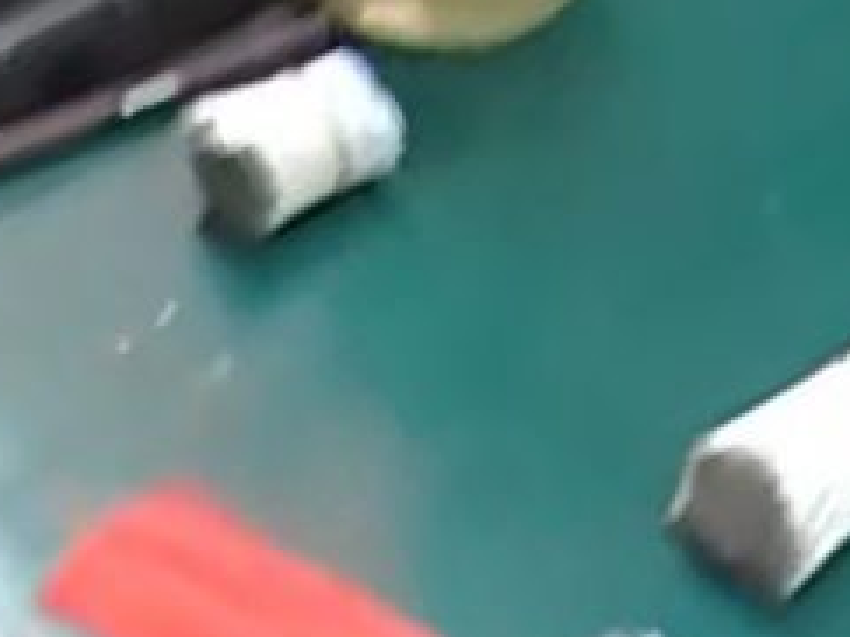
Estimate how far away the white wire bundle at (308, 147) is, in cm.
61.0
